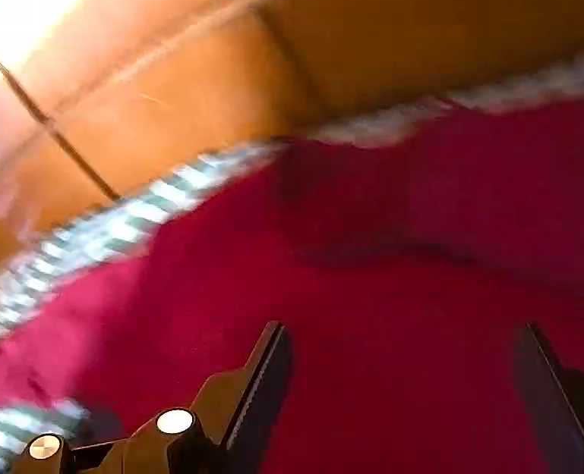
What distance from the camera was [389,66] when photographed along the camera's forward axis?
415mm

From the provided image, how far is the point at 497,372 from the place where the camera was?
0.591 feet

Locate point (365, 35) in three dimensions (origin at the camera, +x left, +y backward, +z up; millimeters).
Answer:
(-61, -398, 183)

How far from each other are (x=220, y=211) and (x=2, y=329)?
489 mm

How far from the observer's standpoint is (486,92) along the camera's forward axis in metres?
0.362

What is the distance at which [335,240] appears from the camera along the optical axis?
0.289m

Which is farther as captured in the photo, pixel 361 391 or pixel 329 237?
pixel 329 237

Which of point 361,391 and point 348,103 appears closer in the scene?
point 361,391

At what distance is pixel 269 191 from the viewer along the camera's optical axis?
1.146 ft

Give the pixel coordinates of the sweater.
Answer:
[404, 469]

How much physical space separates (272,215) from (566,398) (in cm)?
27.9

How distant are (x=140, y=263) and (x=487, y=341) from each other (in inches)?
11.97

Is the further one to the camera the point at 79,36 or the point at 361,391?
the point at 79,36

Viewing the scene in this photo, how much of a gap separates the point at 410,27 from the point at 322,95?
4.67 inches

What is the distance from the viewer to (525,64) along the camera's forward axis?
36.5 centimetres

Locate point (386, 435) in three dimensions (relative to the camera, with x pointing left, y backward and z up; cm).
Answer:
(-3.7, -18.8, -8.6)

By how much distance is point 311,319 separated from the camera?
0.853 feet

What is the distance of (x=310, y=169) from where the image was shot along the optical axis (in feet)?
1.125
